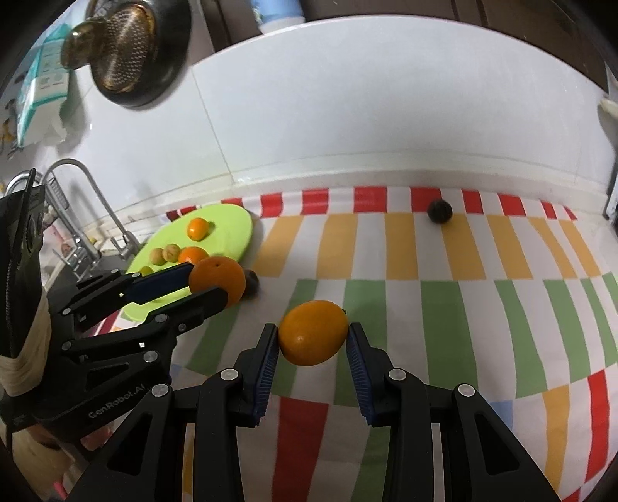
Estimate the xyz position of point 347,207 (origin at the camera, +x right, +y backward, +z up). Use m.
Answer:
(0.044, -0.300, 0.076)

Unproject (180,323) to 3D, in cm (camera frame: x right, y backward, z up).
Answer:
(-7.2, -11.3, -3.1)

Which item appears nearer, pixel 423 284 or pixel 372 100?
pixel 423 284

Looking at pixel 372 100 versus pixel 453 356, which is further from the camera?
pixel 372 100

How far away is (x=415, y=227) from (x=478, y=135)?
162 mm

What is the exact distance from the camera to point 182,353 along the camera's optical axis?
0.642 ft

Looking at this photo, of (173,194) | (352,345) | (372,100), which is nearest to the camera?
(352,345)

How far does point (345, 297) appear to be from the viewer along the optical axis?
207 mm

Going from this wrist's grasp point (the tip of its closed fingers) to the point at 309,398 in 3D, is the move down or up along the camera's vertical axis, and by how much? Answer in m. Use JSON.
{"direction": "down", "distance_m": 0.058}

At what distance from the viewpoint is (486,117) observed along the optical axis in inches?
7.69

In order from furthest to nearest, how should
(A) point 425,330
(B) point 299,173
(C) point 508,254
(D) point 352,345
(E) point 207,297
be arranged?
1. (B) point 299,173
2. (C) point 508,254
3. (A) point 425,330
4. (E) point 207,297
5. (D) point 352,345

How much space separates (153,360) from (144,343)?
0.017m

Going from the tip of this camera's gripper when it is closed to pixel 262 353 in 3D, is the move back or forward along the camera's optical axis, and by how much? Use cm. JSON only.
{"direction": "back", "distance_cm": 3.8}

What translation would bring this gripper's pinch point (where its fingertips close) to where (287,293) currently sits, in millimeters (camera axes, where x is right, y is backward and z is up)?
(-25, -95, 11)

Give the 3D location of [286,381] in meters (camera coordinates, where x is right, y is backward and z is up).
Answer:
(-0.020, -0.163, -0.087)

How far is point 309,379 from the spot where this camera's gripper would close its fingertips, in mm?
57

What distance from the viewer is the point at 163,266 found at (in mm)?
297

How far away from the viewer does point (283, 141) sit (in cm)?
28.5

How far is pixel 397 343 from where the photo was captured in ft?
0.546

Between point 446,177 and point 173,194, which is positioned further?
point 173,194

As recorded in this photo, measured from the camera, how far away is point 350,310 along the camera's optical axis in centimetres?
19.7

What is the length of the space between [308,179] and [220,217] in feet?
0.461

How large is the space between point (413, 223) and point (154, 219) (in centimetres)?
47.4

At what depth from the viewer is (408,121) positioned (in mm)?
234

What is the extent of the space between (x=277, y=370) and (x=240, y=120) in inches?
11.90

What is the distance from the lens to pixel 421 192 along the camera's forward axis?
0.900 feet

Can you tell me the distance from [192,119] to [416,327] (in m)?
0.380
